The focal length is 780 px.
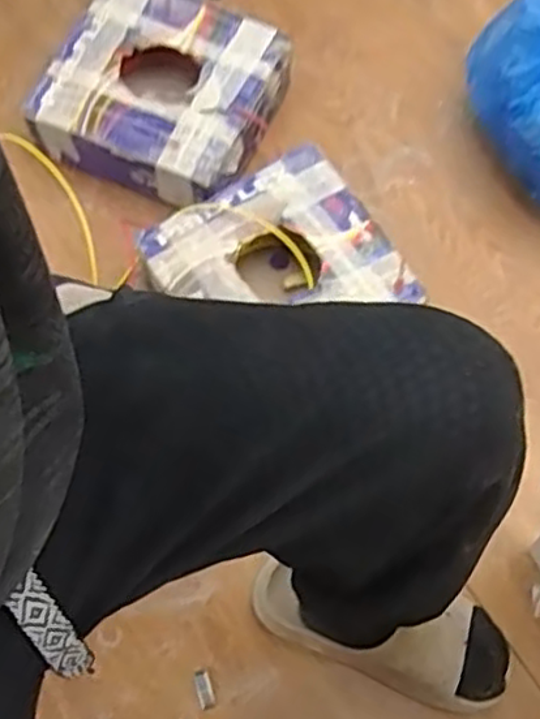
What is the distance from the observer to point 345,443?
1.419 ft

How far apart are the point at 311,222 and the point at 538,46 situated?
33.7cm

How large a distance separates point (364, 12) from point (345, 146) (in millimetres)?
243

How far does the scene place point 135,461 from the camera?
46.4 cm

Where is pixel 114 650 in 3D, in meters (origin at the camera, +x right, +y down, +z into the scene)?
(-0.178, 0.331, 0.854)

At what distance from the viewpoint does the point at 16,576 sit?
42.3 cm

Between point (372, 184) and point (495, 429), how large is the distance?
29.42 inches

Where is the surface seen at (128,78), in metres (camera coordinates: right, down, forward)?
(-0.179, -0.349, 1.130)

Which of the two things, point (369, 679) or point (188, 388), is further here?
point (369, 679)

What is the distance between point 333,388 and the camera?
43.1 cm

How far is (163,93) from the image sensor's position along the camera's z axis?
1108 mm

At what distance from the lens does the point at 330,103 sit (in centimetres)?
116.2

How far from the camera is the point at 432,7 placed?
1.252 m

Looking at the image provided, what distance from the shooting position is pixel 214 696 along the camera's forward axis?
82.4 cm

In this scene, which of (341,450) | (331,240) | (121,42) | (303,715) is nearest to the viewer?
(341,450)

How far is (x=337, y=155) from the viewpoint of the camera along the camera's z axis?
1.141 meters

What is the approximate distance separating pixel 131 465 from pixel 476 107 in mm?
820

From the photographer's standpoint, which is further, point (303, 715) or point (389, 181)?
point (389, 181)

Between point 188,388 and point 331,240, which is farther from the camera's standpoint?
point 331,240

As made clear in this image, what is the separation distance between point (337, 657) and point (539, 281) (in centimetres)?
55.4

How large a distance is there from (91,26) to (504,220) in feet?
1.963

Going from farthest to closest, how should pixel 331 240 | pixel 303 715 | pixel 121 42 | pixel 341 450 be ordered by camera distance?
pixel 121 42, pixel 331 240, pixel 303 715, pixel 341 450

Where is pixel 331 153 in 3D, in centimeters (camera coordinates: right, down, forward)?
(8.7, -26.7, 113.7)
